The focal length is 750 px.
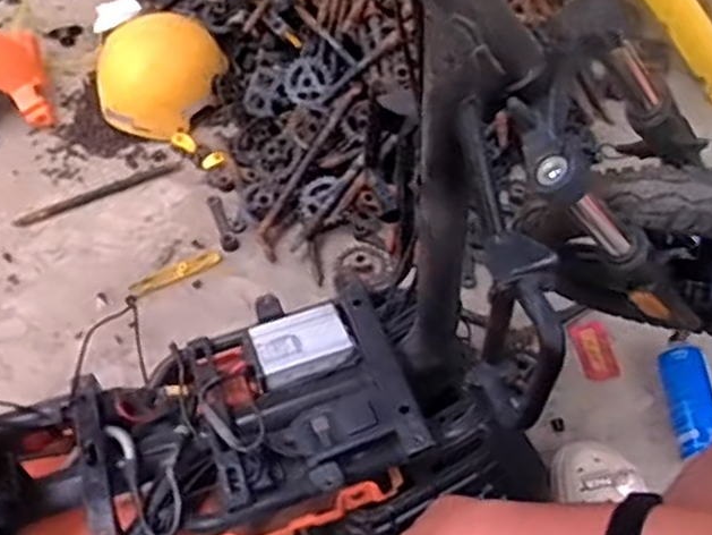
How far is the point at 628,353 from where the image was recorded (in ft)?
3.66

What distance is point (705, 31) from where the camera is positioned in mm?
1478

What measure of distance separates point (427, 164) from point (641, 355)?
2.183 ft

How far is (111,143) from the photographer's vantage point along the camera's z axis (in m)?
1.46

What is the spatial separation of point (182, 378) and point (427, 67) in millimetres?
453

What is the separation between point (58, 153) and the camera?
146.2 cm

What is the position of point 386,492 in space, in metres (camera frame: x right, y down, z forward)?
(0.032, 0.232, 0.776)

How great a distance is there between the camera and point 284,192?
1.30 metres

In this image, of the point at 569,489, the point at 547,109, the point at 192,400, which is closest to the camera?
the point at 547,109

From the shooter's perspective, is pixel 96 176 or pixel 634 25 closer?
pixel 96 176

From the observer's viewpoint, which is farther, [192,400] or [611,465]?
[611,465]

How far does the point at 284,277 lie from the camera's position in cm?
123.9

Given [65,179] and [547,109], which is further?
[65,179]

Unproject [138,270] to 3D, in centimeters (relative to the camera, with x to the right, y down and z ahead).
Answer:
(-36.8, 0.5, 129.4)

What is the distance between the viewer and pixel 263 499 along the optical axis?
72.6 cm

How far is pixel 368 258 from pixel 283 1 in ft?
1.66

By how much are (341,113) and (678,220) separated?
765 mm

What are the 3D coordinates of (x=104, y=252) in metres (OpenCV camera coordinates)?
(-0.434, -0.026, 1.320)

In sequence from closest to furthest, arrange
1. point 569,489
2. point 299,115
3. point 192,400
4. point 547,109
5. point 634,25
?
point 547,109 → point 192,400 → point 569,489 → point 299,115 → point 634,25

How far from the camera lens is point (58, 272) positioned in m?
1.30

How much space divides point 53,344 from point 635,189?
0.92m

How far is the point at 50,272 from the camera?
1.30m

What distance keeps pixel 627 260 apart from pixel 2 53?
1257mm
